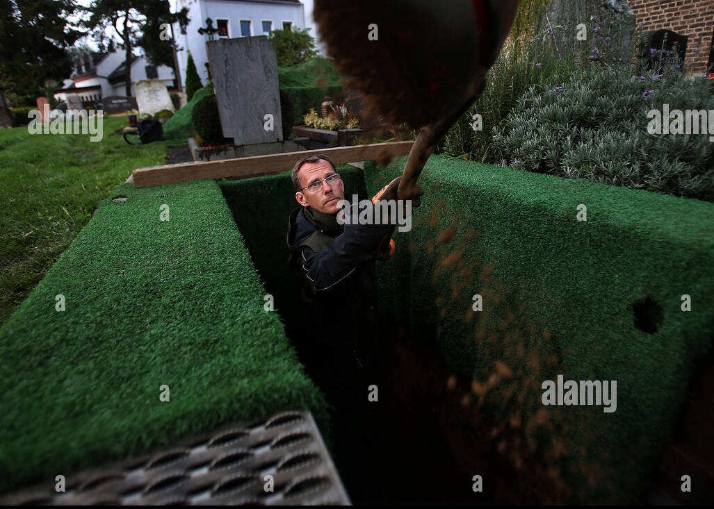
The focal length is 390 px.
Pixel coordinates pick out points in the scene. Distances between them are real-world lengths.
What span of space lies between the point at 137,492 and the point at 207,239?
1.58m

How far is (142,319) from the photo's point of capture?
1566 mm

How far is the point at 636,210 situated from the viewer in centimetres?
199

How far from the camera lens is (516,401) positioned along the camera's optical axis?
247cm

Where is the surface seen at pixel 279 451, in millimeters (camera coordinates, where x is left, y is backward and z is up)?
(197, -1038, -509)

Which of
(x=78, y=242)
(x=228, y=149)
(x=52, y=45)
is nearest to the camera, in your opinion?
(x=78, y=242)

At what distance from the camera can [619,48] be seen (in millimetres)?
5098

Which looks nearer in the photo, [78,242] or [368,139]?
[368,139]

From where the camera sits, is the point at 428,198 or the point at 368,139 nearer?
the point at 368,139

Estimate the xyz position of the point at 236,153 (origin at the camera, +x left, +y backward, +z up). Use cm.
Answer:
(216, -717, 183)

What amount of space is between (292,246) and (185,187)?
145cm

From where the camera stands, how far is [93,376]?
126 centimetres

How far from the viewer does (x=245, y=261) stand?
202 centimetres

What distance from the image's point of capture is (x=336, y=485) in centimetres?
98

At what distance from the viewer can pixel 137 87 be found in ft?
69.4

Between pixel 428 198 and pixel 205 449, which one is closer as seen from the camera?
pixel 205 449

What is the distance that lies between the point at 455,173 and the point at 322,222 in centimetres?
120

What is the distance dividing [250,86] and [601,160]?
5786 mm

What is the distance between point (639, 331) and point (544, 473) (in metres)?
1.04

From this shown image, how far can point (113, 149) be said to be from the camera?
1181 centimetres

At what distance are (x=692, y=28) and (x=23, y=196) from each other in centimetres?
1457

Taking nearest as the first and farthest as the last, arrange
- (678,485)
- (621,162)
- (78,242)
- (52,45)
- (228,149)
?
(678,485), (78,242), (621,162), (228,149), (52,45)

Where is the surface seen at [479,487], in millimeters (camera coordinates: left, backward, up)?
(-830, -2655, -1569)
